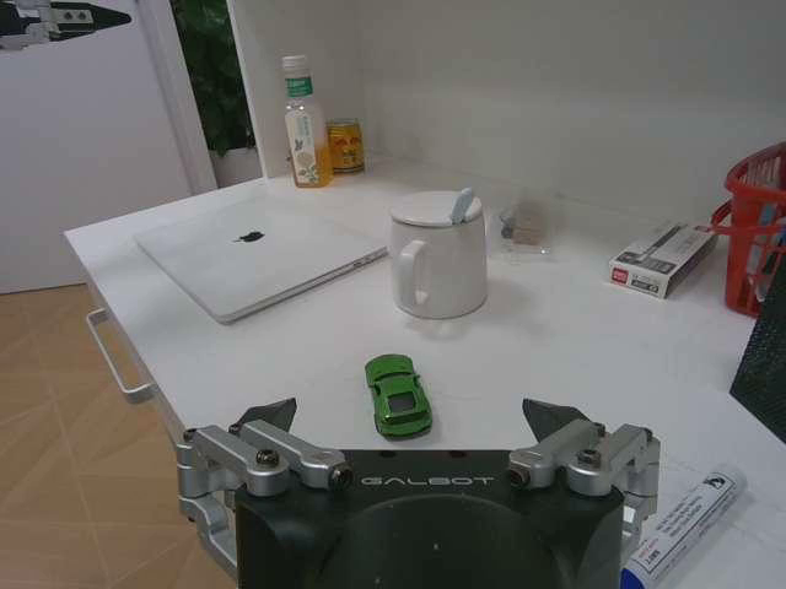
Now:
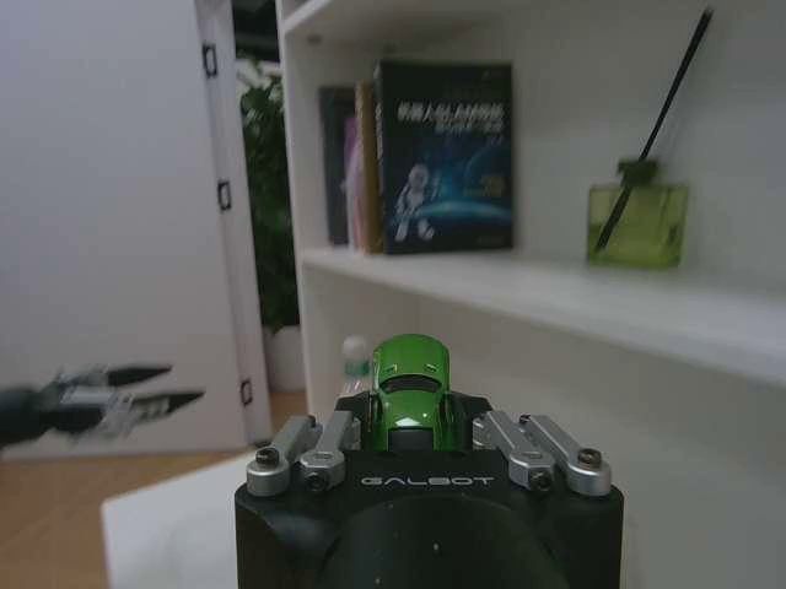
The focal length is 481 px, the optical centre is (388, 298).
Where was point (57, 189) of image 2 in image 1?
out of view
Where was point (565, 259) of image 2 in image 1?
out of view
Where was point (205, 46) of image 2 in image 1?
out of view
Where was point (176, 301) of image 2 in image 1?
[108, 117]
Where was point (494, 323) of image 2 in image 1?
[435, 30]
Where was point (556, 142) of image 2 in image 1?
out of view
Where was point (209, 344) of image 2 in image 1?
[155, 164]
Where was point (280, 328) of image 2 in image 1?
[228, 149]
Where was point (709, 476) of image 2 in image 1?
[630, 118]
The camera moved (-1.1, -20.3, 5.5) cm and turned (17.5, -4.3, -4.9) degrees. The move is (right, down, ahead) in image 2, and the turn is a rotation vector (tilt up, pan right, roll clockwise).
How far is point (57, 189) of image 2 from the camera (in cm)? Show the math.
Same point in image 1: out of view, so can't triangulate
Depth ≈ 184.6 cm
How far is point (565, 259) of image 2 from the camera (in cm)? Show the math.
Same point in image 1: out of view, so can't triangulate
Depth ≈ 58.0 cm
